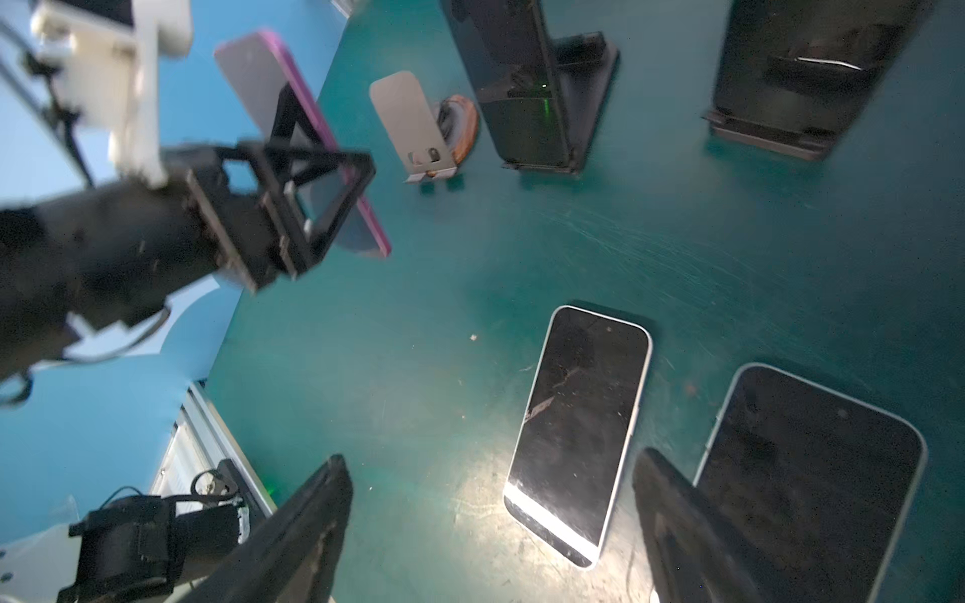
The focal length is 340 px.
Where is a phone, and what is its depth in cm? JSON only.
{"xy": [594, 359], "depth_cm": 23.9}
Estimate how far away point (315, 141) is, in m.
0.206
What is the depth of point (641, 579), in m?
0.198
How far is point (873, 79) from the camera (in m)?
0.163
